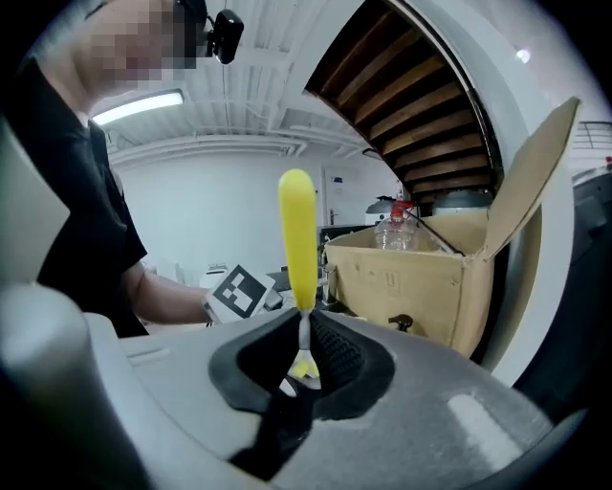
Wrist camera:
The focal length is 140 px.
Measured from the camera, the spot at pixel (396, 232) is 0.616 meters away.
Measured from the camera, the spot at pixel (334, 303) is 0.562 meters away.
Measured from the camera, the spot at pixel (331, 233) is 0.967 meters away.
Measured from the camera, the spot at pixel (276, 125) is 1.684 meters away.
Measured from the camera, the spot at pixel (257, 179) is 2.329 meters away.
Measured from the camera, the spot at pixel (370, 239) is 0.754 meters away.
